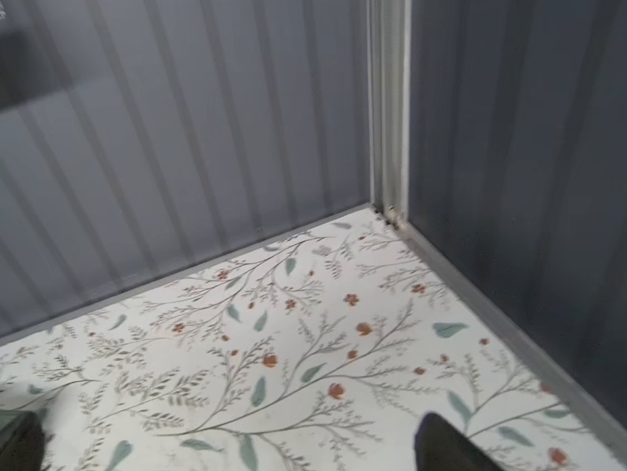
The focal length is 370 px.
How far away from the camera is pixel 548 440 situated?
346 mm

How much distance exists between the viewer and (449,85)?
424mm

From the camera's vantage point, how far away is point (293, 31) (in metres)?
0.44

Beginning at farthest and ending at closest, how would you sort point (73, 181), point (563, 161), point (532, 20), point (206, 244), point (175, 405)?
point (206, 244)
point (73, 181)
point (175, 405)
point (563, 161)
point (532, 20)

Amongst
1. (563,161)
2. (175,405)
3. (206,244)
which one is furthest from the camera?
(206,244)

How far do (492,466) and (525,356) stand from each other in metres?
0.36

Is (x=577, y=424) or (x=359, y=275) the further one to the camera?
(x=359, y=275)

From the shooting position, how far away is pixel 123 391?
39.1 centimetres

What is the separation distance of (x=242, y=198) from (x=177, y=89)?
0.17 metres

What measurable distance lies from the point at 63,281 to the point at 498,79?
564mm

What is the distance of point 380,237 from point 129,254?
352mm

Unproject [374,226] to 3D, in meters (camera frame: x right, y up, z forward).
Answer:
(0.077, 0.013, 0.551)

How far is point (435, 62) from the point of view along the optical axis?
16.96 inches

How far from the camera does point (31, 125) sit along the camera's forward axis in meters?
0.36

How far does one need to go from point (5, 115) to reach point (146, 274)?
0.27m

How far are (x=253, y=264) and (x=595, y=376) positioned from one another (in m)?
0.35

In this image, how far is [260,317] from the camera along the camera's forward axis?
0.45m

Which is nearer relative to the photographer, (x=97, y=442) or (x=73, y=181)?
(x=97, y=442)

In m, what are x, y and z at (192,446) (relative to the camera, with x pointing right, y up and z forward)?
(-0.117, -0.188, 0.348)

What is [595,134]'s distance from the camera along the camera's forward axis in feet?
1.02

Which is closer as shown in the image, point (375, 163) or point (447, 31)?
point (447, 31)

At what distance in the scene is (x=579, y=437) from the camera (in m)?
0.35

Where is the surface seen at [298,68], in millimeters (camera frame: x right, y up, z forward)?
(-22, 194, 461)
